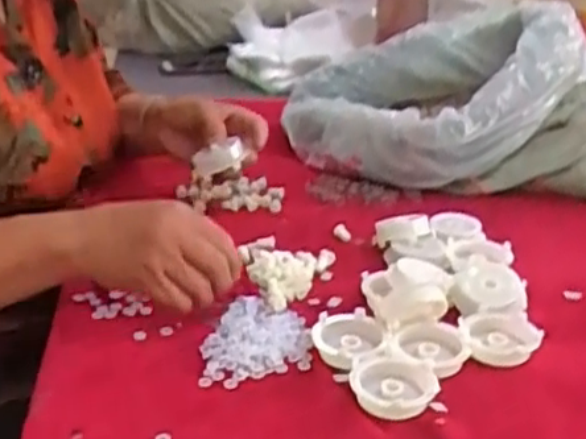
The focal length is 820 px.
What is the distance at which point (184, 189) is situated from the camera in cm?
86.1

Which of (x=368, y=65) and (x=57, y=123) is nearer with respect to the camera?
(x=57, y=123)

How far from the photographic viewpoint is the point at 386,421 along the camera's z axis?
0.535m

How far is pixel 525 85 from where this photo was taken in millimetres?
890

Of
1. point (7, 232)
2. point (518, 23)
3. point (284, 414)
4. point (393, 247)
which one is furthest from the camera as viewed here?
point (518, 23)

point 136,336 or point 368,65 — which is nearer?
point 136,336

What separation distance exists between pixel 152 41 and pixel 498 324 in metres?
1.003

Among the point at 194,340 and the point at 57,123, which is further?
the point at 57,123

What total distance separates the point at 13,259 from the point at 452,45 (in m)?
0.738

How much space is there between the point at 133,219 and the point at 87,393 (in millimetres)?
128

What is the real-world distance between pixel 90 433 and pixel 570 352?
345 mm

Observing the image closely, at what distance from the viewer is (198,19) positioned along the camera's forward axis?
1.505 meters

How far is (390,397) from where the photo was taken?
54.8cm

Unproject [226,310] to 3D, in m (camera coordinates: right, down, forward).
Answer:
(-0.053, 0.072, 0.648)

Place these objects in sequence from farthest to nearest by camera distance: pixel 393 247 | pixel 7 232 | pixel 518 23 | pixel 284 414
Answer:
pixel 518 23, pixel 393 247, pixel 7 232, pixel 284 414

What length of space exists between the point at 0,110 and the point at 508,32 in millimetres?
633

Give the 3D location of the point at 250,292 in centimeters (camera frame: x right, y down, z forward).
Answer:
(-3.5, 6.0, 67.4)

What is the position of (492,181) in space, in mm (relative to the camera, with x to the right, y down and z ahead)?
(217, -42, 891)

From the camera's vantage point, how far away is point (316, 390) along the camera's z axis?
1.855 feet

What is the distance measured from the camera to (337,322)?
62.5cm

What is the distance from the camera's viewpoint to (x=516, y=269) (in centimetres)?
69.2

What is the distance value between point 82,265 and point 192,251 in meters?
0.080

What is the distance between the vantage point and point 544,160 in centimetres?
88.4
